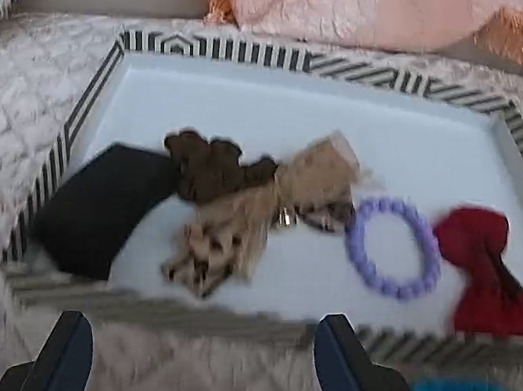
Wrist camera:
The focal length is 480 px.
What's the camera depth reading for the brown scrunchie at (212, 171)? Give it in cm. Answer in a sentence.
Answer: As far as I can tell, the brown scrunchie at (212, 171) is 27.9 cm from the camera.
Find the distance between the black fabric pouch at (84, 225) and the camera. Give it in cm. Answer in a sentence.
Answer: From where the picture was taken, the black fabric pouch at (84, 225) is about 23.0 cm away.
